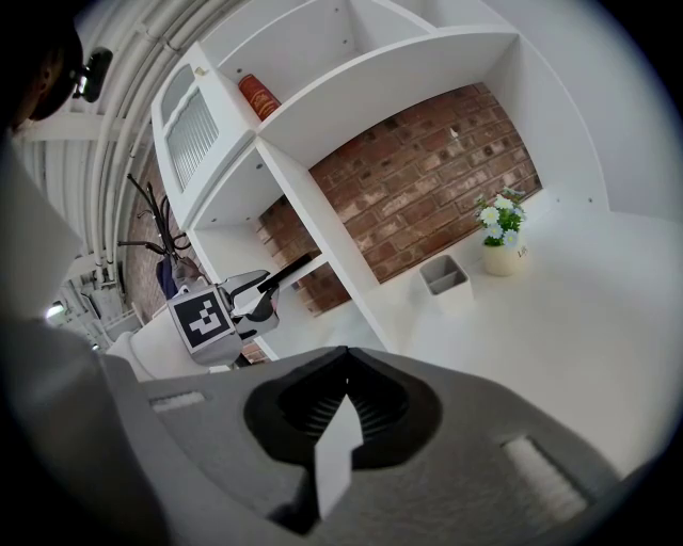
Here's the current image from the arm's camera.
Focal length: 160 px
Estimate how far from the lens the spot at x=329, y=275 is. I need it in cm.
It's roughly 63.4 cm from the lens.
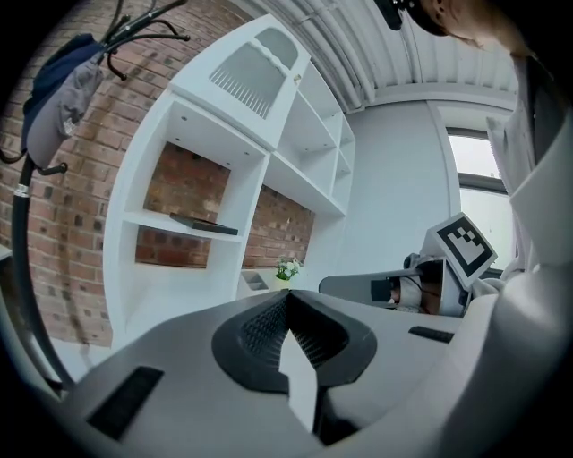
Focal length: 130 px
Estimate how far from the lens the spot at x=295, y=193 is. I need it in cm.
It's roughly 72.9 cm from the lens.
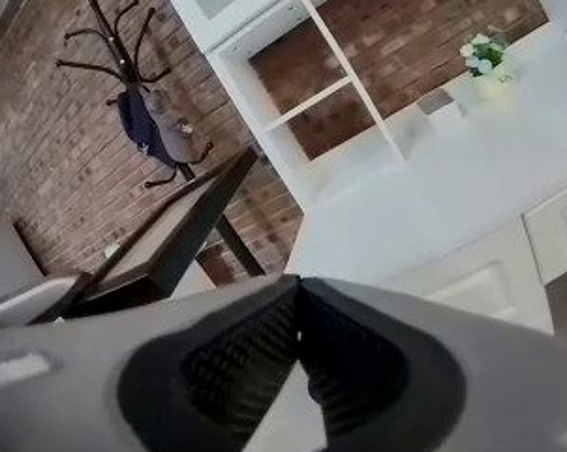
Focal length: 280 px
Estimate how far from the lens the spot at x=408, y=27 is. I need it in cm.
It's roughly 75.0 cm from the lens.
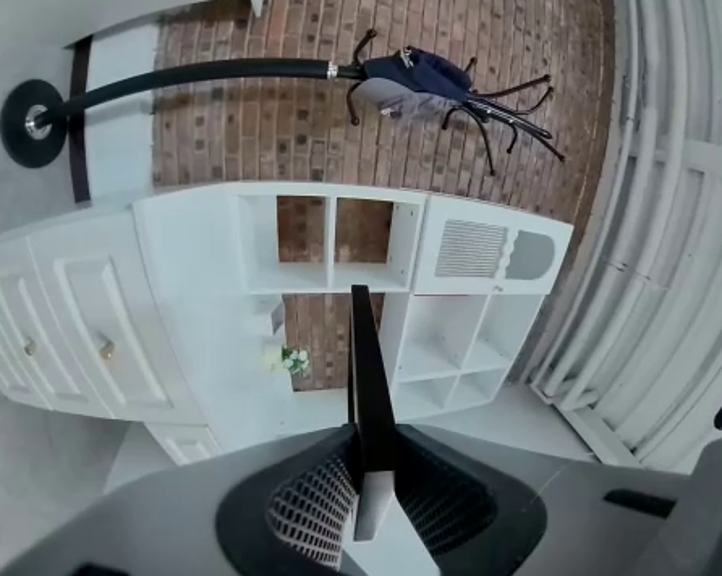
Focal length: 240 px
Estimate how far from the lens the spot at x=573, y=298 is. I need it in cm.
It's roughly 134.0 cm from the lens.
